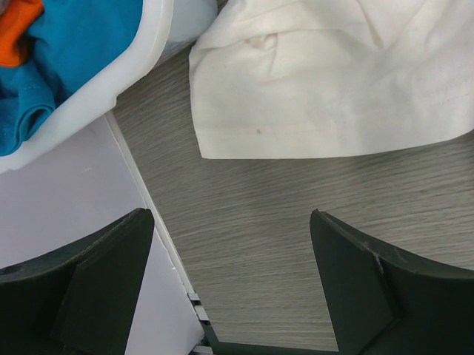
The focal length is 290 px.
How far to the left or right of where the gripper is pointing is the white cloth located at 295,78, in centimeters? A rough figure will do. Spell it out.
right by four centimetres
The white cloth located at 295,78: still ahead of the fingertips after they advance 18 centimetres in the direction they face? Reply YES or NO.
NO
